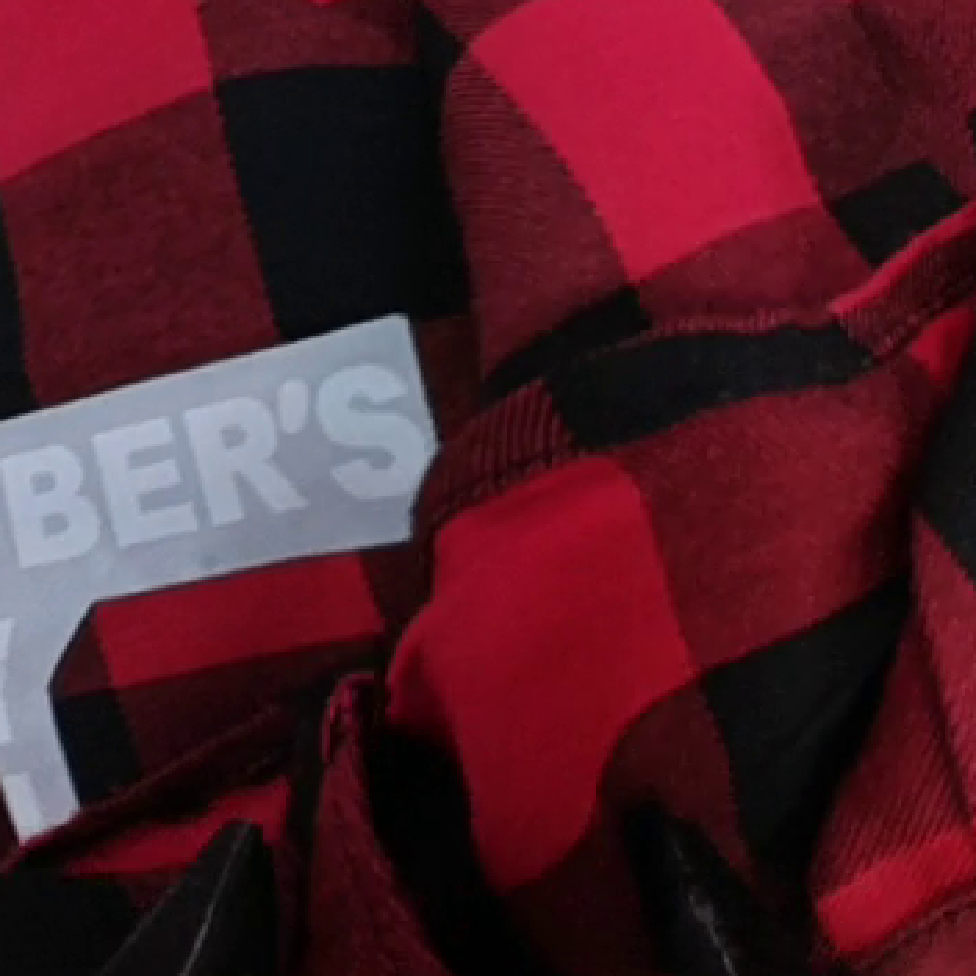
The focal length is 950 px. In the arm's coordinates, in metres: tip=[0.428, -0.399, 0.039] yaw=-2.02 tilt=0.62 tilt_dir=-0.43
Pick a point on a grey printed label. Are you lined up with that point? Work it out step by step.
Grey printed label: at (281, 453)
Where the gripper would land, going straight down: (457, 862)
Offset right in the picture: about -0.023 m
Offset up in the picture: about 0.047 m
Picture right, in the arm's axes = (cos(yaw), sin(yaw)) = (cos(-2.02), sin(-2.02)) = (-0.434, -0.901)
Picture up, in the arm's axes = (-sin(yaw), cos(yaw)) = (0.901, -0.434)
Move = offset right * picture right + offset up * picture up = -0.023 * (-0.434, -0.901) + 0.047 * (0.901, -0.434) = (0.052, 0.000) m
Goal = tip + move = (0.428, -0.399) + (0.052, 0.000) = (0.480, -0.399) m
Length of the move = sqrt(0.052^2 + 0.000^2) = 0.052 m
Lined up (within 0.02 m)? 0.052 >= 0.02, so no
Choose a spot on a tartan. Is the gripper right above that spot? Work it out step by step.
Tartan: at (880, 550)
Where the gripper would land, going straight down: (457, 862)
Offset right in the picture: about 0.044 m
Offset up in the picture: about 0.033 m
Picture right, in the arm's axes = (cos(yaw), sin(yaw)) = (cos(-2.02), sin(-2.02)) = (-0.434, -0.901)
Picture up, in the arm's axes = (-sin(yaw), cos(yaw)) = (0.901, -0.434)
Move = offset right * picture right + offset up * picture up = 0.044 * (-0.434, -0.901) + 0.033 * (0.901, -0.434) = (0.011, -0.054) m
Goal = tip + move = (0.428, -0.399) + (0.011, -0.054) = (0.439, -0.453) m
Length of the move = sqrt(0.011^2 + (-0.054)^2) = 0.055 m
Lined up (within 0.02 m)? 0.055 >= 0.02, so no
